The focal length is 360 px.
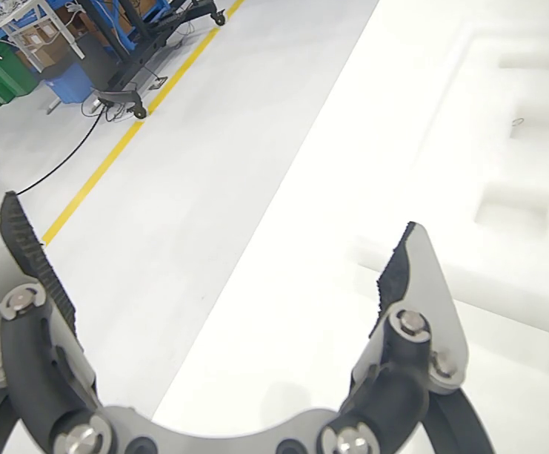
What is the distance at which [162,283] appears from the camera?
45.43 inches

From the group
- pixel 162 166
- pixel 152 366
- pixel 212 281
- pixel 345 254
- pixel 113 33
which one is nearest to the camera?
pixel 345 254

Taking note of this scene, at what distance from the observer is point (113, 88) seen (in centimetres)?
198.1

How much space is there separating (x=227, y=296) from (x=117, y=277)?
3.458ft

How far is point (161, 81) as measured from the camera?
216.0cm

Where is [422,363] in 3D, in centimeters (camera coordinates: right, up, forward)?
(3.1, -2.9, 8.1)

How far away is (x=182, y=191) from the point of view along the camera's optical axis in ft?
4.61

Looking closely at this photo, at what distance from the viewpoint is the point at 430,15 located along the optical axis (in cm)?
49.3

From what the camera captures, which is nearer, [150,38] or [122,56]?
[122,56]

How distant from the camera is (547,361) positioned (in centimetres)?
23.8

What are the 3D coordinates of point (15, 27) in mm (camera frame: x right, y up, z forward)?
(-1879, 1462, 2207)

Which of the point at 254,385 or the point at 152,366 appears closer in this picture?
the point at 254,385

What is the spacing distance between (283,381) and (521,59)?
0.37 meters

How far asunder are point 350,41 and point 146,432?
72.55 inches

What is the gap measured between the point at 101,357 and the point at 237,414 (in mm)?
977

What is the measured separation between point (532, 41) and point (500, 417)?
34.5 cm

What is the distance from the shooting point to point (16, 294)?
77 mm

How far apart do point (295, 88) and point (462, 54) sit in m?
1.26

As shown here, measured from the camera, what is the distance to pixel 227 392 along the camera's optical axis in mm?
280

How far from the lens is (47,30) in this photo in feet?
7.23

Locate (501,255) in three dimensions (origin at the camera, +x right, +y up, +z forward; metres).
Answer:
(0.146, -0.018, 0.249)

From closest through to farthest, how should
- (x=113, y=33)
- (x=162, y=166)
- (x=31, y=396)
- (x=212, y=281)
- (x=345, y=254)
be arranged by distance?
(x=31, y=396) < (x=345, y=254) < (x=212, y=281) < (x=162, y=166) < (x=113, y=33)

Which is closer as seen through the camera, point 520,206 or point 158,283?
point 520,206
